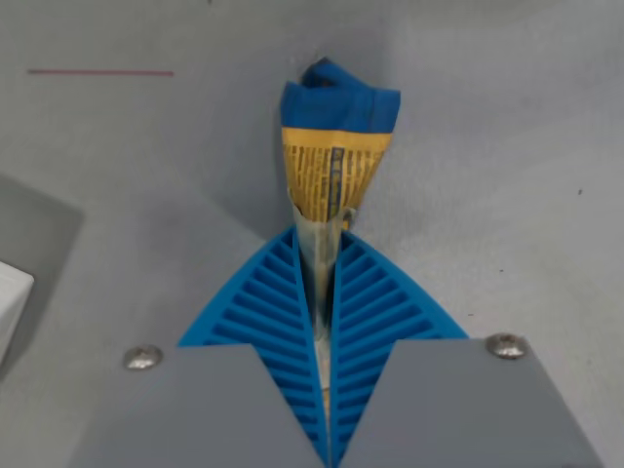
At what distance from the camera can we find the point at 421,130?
0.19m

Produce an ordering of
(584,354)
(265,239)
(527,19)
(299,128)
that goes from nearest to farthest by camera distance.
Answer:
(299,128) < (527,19) < (265,239) < (584,354)

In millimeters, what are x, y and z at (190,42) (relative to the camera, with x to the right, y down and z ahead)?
(-38, -61, 182)

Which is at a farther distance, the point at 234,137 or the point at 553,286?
the point at 553,286

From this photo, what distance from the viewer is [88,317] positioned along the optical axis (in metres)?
0.22

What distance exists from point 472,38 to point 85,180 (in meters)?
0.13

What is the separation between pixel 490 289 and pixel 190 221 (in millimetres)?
112

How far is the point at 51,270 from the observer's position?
0.21 meters

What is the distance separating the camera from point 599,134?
7.67 inches

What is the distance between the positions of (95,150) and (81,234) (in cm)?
3.1

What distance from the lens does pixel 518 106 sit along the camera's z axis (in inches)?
7.51

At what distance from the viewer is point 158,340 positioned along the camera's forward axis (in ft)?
0.74

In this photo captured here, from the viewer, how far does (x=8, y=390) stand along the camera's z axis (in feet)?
0.77

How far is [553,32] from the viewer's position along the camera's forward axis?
18.2cm

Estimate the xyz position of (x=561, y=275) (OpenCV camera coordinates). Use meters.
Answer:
(0.090, 0.013, 0.216)

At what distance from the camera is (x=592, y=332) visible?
227 mm

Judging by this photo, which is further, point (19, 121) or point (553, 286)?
point (553, 286)

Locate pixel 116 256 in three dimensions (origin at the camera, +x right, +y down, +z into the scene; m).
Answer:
(-0.071, 0.006, 0.211)

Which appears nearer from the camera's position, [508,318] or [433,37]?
[433,37]

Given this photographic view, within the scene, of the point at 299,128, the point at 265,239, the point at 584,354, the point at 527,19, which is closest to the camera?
the point at 299,128

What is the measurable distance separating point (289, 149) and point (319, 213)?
1.9cm

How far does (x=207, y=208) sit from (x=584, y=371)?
0.16 meters
